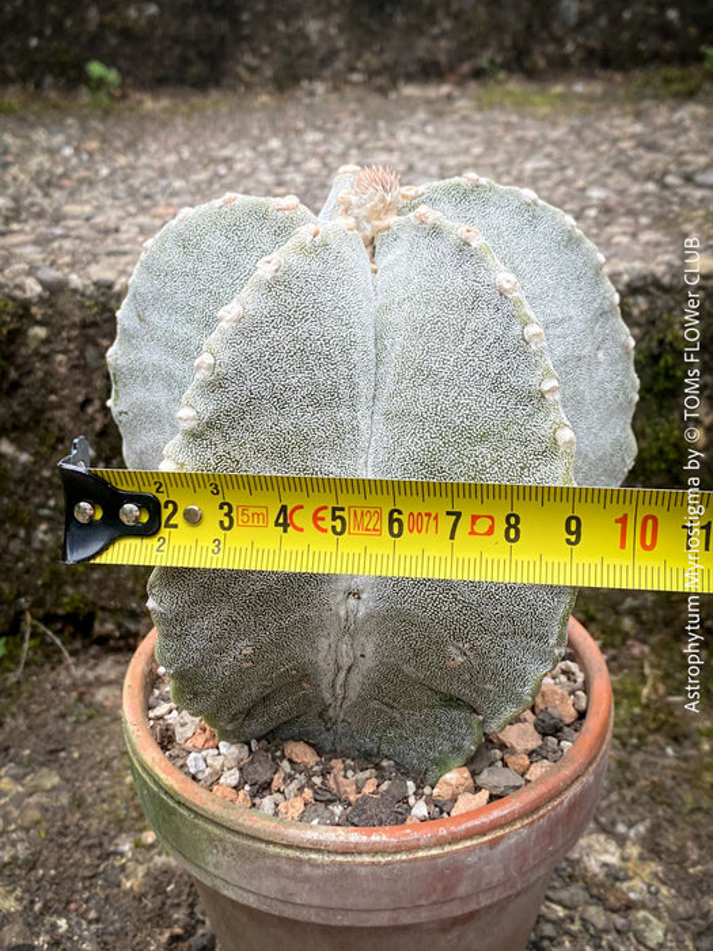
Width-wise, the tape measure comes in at 1.6 centimetres.
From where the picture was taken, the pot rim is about 26.0 centimetres away.
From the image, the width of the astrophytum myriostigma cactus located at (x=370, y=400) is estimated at 9.6 centimetres.
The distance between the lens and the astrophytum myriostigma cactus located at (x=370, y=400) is 26.5 centimetres.
